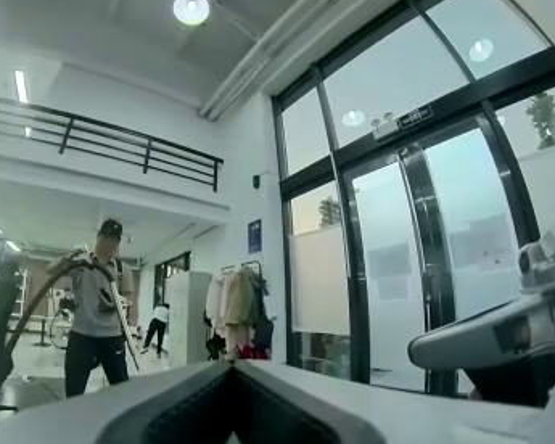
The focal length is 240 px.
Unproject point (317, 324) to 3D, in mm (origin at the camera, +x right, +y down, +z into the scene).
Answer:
(485, 1153, 2644)

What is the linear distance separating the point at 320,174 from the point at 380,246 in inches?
43.47

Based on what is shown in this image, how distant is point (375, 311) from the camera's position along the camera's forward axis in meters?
2.197

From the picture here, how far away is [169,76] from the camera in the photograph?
383.9 centimetres

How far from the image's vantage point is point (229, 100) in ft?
13.094

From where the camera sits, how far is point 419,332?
1.849m

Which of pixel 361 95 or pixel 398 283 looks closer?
pixel 398 283

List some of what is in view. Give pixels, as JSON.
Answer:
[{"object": "glass wall", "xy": [419, 245]}]

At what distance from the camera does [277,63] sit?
347.5cm

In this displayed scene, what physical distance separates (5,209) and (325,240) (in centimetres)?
507.2

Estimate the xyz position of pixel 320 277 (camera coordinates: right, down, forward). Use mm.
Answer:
(509, 631, 2761)

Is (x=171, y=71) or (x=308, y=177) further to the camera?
(x=171, y=71)

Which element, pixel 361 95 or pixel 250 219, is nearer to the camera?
pixel 361 95

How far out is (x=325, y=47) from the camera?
3104mm

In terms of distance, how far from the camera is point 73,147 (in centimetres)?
248.9

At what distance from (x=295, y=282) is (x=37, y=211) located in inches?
166.85

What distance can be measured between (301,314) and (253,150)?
2.440m

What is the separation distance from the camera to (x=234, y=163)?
3.964m
